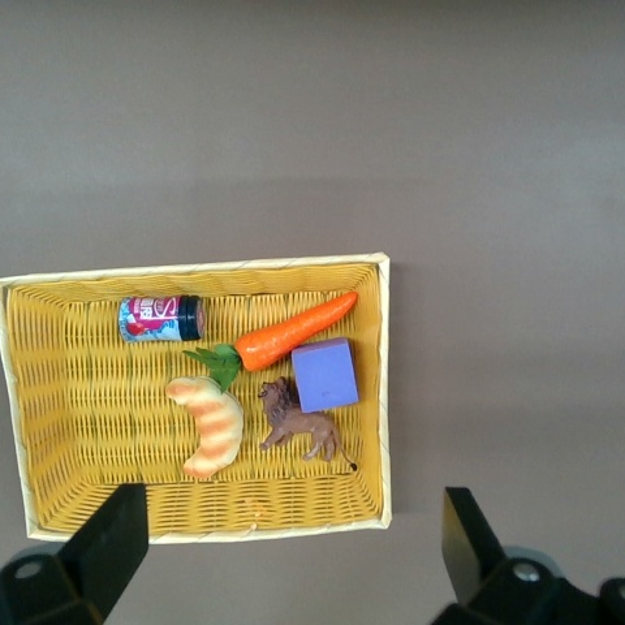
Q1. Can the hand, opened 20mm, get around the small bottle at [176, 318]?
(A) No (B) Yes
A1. (A) No

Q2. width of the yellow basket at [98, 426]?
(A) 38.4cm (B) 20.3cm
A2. (A) 38.4cm

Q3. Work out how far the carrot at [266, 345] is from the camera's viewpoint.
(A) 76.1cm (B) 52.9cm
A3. (B) 52.9cm

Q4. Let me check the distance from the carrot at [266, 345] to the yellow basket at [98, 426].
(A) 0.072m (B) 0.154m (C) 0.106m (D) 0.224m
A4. (D) 0.224m

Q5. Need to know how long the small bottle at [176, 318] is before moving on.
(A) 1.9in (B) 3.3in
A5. (B) 3.3in

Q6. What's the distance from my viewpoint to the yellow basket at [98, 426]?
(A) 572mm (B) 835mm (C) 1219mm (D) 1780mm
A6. (A) 572mm

